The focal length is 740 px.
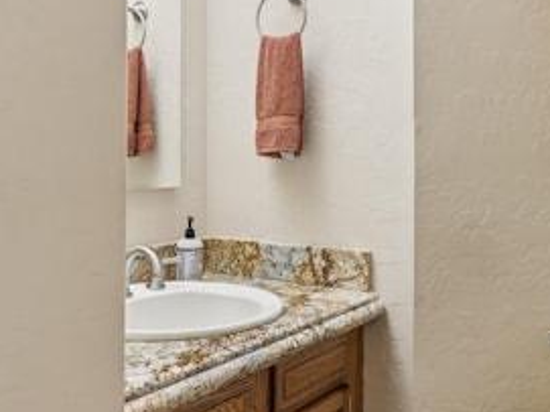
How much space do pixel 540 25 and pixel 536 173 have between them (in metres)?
0.40

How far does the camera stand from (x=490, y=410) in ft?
6.39

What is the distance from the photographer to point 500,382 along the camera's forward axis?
1944 mm

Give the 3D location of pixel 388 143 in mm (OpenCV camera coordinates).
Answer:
(293, -162, 1871)

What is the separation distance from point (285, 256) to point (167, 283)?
0.33 metres

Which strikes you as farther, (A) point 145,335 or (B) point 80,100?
(A) point 145,335

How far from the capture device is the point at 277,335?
5.01 ft

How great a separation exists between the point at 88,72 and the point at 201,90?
1.27 meters

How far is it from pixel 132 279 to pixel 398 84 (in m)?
0.85

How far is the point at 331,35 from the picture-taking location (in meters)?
1.96

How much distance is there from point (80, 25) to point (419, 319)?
4.03ft

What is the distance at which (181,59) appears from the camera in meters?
2.12

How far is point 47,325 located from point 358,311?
39.6 inches

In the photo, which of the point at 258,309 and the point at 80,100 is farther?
the point at 258,309

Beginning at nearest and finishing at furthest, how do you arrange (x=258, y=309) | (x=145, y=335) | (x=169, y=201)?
1. (x=145, y=335)
2. (x=258, y=309)
3. (x=169, y=201)

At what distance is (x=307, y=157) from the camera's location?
2.04 metres

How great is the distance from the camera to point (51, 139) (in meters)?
0.91

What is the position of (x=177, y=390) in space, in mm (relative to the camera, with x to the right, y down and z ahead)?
(-152, 296, 1265)

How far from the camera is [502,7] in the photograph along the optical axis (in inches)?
73.1

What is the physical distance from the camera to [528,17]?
73.8 inches

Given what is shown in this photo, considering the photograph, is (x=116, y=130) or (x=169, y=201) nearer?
(x=116, y=130)

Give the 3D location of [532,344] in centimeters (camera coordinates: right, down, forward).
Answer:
(69, 37, 195)

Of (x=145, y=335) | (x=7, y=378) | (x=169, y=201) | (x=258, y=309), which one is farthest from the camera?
(x=169, y=201)
